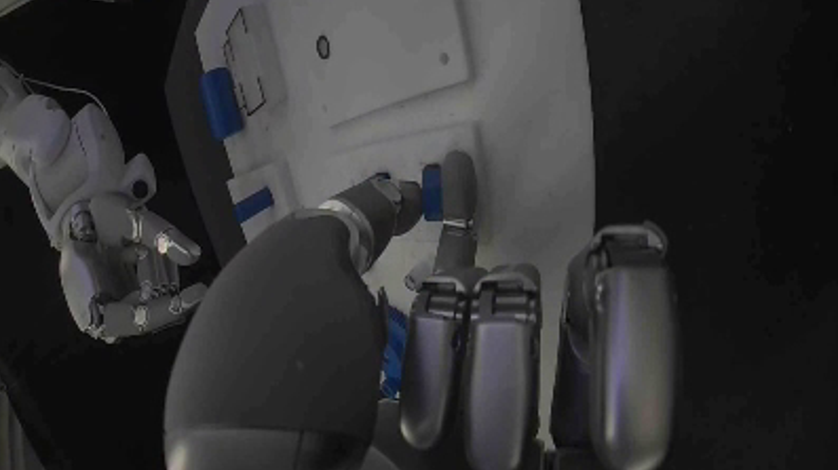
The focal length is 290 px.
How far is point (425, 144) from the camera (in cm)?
14.3
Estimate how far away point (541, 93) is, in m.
0.107
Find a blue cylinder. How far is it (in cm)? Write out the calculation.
Pixel: (218, 85)
Edges: (213, 71), (229, 136)
Span in the image = sqrt((229 - 213)^2 + (136 - 71)^2) = 67 px
Actual span ≈ 6.0 cm
Distance = focal length * actual span / span in the image = 290 * 6.0 / 67 = 26.0 cm
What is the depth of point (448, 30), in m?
0.112
